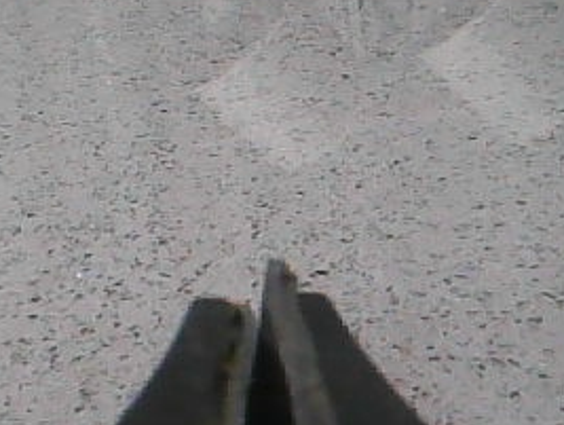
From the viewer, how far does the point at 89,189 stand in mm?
313

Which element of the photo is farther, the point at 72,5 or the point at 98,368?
the point at 72,5

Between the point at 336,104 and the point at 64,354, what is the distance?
14.3cm

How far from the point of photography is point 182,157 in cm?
32.5

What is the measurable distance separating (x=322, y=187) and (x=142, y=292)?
6.6 cm

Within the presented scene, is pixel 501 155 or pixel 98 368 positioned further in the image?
pixel 501 155

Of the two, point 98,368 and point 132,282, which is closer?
point 98,368

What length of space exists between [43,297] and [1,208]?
5.2cm

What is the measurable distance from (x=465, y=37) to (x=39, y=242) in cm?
18.6

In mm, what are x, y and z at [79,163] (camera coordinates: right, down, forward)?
(-65, -15, 328)

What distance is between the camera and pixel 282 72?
1.234ft

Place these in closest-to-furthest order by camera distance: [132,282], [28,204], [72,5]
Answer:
[132,282]
[28,204]
[72,5]

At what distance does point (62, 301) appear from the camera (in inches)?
10.41

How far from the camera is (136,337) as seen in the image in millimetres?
249

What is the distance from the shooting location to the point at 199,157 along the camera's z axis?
32.4 cm

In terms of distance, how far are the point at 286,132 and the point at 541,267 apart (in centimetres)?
10.5

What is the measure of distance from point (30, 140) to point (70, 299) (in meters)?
0.099

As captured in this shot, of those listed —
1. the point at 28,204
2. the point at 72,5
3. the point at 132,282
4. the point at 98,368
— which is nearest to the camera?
the point at 98,368

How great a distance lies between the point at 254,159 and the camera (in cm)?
32.1

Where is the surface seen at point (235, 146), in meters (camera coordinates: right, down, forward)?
(-0.015, -0.021, 0.329)

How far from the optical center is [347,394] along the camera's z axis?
9.6 centimetres

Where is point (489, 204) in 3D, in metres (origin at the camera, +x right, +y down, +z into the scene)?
(0.057, -0.002, 0.286)

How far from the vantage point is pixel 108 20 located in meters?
0.441
